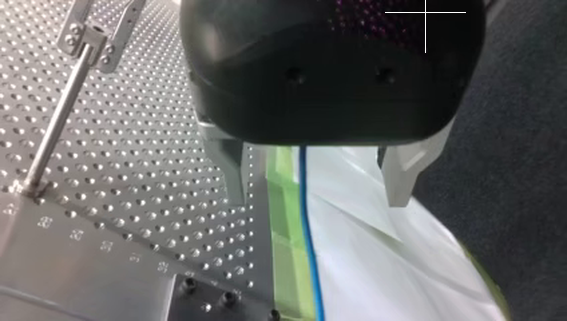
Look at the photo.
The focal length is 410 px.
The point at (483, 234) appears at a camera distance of 713 mm.
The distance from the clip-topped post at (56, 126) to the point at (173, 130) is 189 mm.
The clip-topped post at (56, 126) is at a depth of 248 mm.
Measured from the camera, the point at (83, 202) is 288 mm away.
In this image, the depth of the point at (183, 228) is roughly 328 mm.
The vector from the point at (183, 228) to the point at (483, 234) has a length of 577 mm.
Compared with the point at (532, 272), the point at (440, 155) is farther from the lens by 189 mm.
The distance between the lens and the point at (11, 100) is 322 mm.
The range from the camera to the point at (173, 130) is 435 mm.
